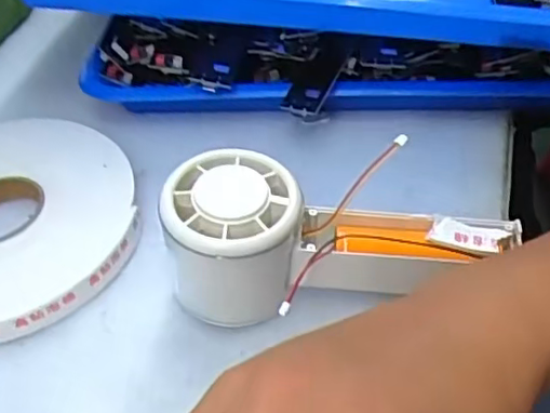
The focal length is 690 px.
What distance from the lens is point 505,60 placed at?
0.358m

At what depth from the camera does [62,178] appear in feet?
1.213

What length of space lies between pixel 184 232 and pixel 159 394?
73mm

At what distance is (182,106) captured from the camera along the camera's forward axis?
38.9cm

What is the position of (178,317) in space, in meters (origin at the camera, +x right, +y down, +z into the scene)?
(-0.043, 0.050, 0.309)

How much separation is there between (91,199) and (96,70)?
93 mm

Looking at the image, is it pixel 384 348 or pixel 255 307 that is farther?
pixel 255 307

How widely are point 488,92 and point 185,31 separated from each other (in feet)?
0.559

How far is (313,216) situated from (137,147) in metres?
0.141

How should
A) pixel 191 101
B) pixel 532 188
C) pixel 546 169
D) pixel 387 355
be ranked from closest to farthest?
1. pixel 387 355
2. pixel 191 101
3. pixel 532 188
4. pixel 546 169

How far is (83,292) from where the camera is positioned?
0.319 m

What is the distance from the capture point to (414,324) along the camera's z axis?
0.631 feet

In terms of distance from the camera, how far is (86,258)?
0.347 metres

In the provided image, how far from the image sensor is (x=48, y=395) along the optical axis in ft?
0.958

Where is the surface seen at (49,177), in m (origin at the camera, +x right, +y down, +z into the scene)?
(-0.121, -0.015, 0.372)

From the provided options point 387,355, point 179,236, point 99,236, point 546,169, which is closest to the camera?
point 387,355

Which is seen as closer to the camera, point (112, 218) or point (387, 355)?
point (387, 355)

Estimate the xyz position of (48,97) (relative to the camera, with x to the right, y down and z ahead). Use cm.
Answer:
(-14.2, -6.8, 43.3)

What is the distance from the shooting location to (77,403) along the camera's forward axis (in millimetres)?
289

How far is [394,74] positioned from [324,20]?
2.39 inches

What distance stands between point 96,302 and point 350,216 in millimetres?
124

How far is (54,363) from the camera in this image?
11.90 inches

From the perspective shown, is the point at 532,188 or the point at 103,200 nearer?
the point at 103,200
